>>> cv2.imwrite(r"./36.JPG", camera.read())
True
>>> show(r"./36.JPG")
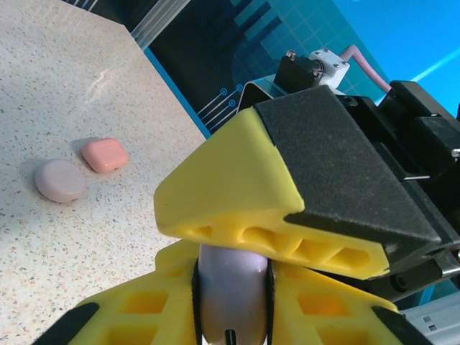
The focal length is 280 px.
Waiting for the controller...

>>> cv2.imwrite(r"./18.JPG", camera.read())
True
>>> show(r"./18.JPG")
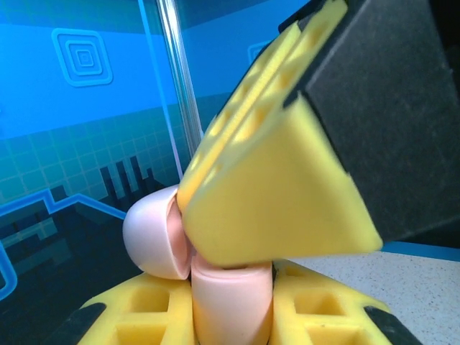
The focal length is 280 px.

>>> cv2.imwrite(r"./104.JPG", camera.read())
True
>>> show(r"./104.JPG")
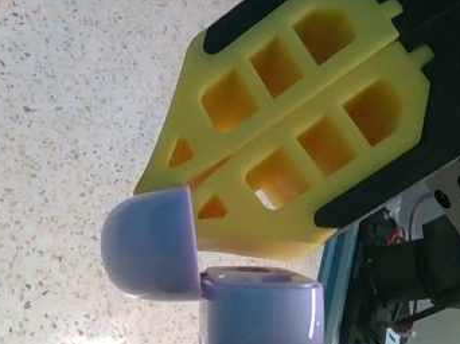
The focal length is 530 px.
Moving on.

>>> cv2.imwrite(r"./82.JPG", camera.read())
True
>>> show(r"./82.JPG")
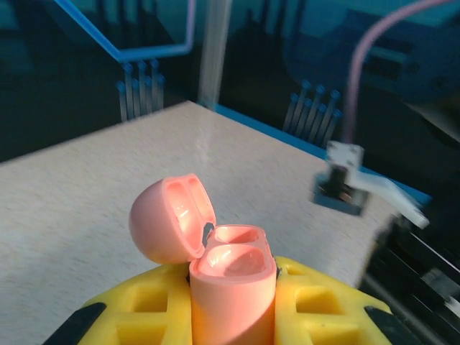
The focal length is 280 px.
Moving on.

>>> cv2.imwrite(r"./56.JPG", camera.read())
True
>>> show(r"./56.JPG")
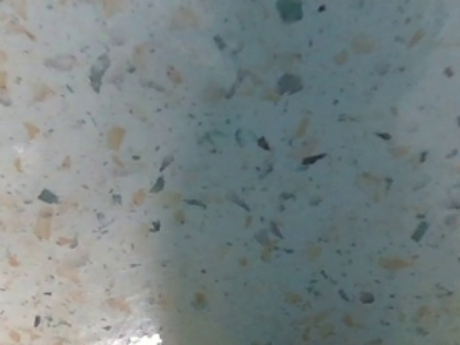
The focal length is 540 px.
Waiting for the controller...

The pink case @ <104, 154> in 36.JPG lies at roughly 0.352 m from the camera.
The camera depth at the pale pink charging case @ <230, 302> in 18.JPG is 0.060 m.
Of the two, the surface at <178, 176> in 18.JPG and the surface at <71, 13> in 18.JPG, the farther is the surface at <178, 176> in 18.JPG.
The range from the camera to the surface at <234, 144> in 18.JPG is 0.061 m.
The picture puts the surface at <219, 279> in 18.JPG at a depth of 0.060 m.
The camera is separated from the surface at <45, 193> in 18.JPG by 0.539 m.
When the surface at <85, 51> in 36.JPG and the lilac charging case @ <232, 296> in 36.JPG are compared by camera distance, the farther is the surface at <85, 51> in 36.JPG.
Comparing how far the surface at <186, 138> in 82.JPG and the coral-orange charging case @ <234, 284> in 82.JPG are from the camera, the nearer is the coral-orange charging case @ <234, 284> in 82.JPG.
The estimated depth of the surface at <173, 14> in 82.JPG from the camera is 0.623 m.
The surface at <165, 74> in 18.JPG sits 0.801 m from the camera.
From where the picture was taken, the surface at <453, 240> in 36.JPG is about 0.067 m away.
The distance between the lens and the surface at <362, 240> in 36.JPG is 0.061 m.
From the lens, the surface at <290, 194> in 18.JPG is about 0.051 m away.
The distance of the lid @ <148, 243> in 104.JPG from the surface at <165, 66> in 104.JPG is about 0.336 m.
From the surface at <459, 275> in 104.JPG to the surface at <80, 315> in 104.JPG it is 0.333 m.
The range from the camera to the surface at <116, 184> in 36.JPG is 0.369 m.
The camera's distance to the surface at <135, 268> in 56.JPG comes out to 0.089 m.
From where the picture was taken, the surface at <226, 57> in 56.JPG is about 0.078 m away.
